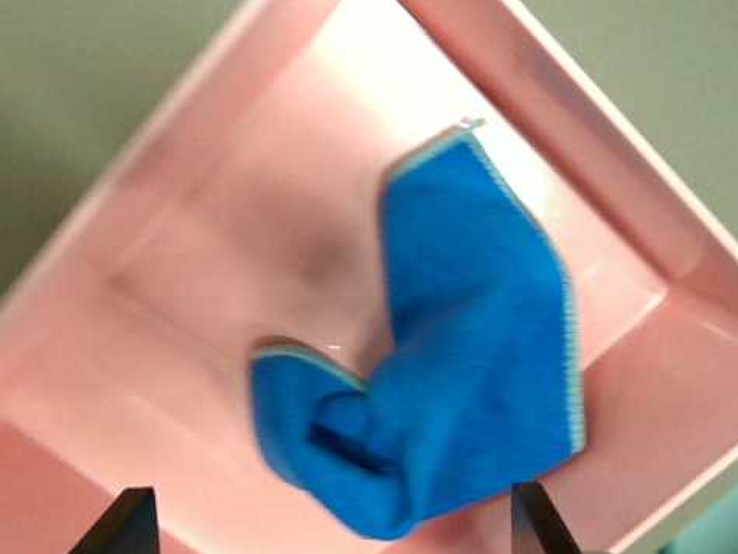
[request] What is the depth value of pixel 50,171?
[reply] 29.3 cm
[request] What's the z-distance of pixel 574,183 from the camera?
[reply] 29.6 cm
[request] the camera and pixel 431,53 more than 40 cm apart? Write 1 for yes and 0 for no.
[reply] 0
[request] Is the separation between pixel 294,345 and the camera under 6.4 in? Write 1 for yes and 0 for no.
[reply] 0
